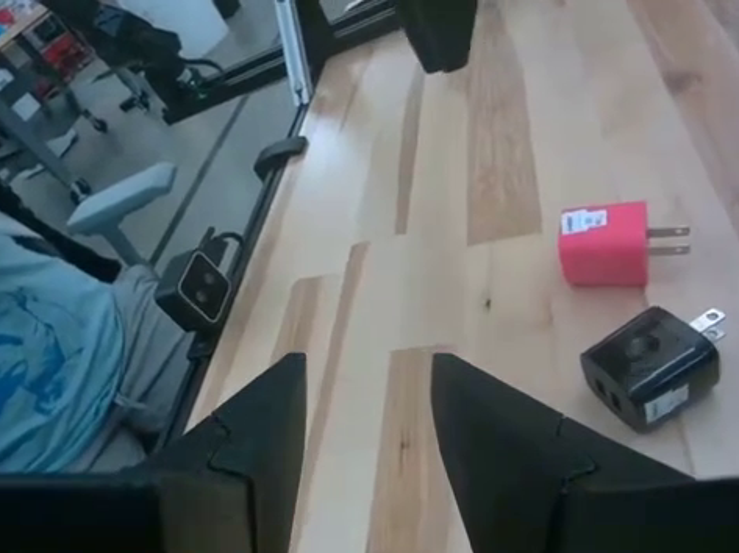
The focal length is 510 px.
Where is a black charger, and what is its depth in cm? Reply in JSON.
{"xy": [652, 366], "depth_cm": 19.6}
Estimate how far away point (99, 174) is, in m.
3.108
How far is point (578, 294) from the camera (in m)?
0.268
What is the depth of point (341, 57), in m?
0.647
